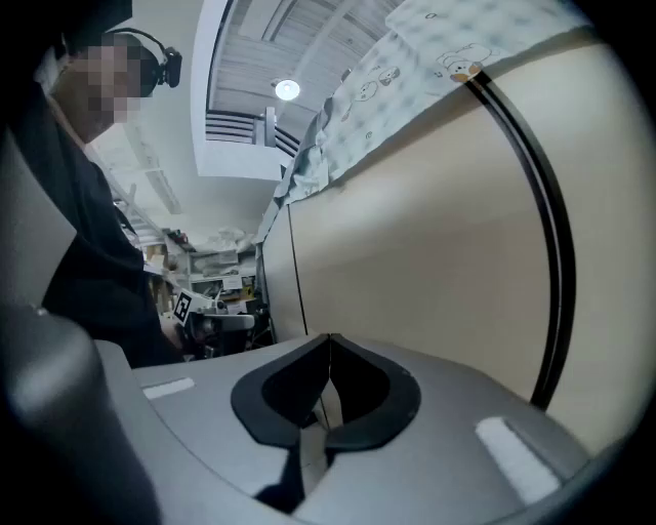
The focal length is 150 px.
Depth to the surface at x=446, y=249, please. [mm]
The surface at x=446, y=249 lies at roughly 222 millimeters from the camera.
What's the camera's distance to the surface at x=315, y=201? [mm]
The surface at x=315, y=201 appears at a camera distance of 578 millimeters.
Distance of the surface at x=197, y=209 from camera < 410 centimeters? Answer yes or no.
Yes.
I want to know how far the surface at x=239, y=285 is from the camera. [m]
The surface at x=239, y=285 is at a depth of 2.212 meters.
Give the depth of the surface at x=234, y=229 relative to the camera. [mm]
The surface at x=234, y=229 is at a depth of 2174 millimeters.
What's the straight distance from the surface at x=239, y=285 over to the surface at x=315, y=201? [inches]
The 3D distance between the surface at x=239, y=285 and the surface at x=315, y=201 comes to 87.1 inches.
